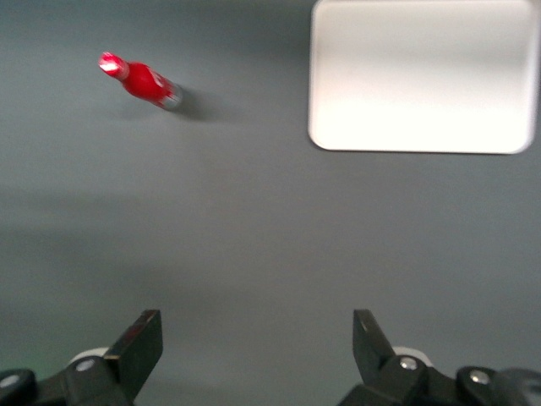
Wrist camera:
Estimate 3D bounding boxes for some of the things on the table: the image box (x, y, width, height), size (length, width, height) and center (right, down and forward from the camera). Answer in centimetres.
red bottle: [99, 52, 84, 58], [4.5, 4.5, 18.4], [-18.9, -18.3, 51.3] cm

